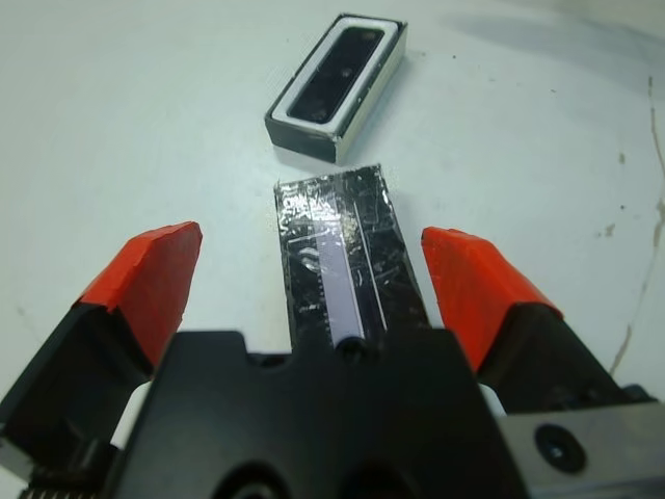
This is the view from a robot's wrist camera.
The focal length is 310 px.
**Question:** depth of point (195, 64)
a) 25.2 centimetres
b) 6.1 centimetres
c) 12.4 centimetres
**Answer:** a)

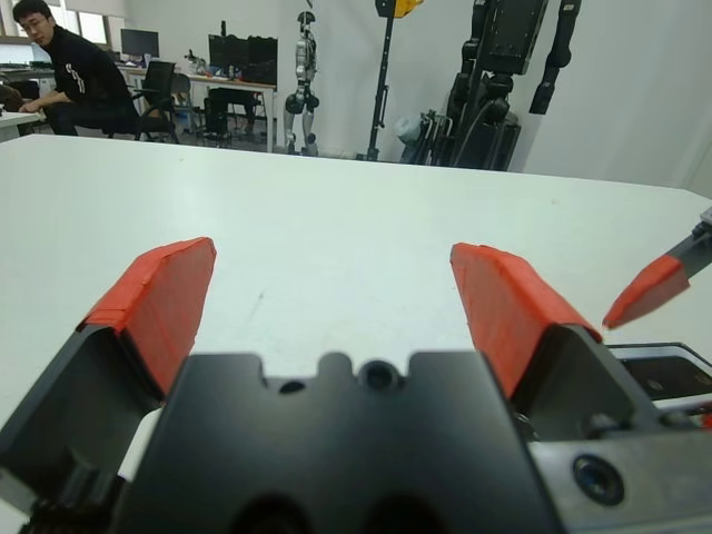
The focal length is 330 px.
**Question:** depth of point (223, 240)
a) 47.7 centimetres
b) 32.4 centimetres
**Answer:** b)

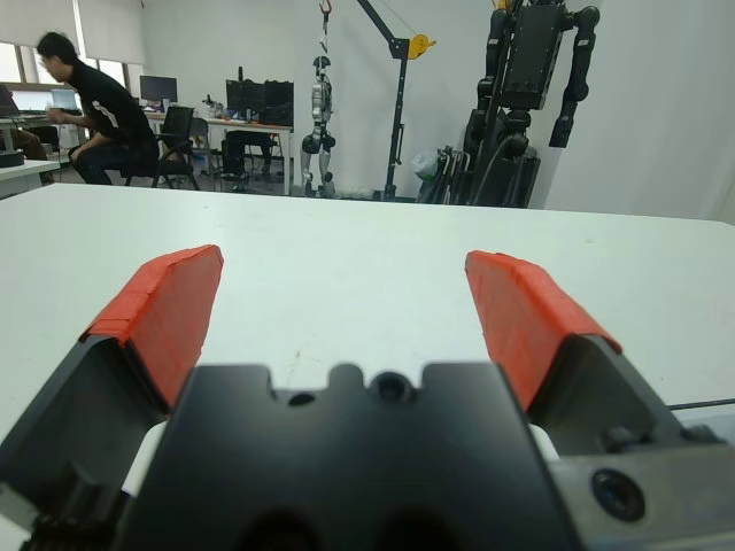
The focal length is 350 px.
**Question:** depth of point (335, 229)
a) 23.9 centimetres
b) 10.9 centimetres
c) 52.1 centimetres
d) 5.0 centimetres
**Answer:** c)

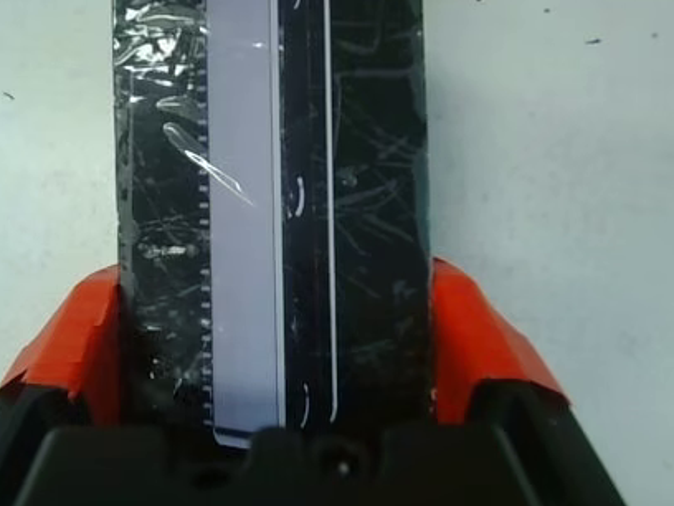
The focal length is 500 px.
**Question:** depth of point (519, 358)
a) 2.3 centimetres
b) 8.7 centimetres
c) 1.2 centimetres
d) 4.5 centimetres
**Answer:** b)

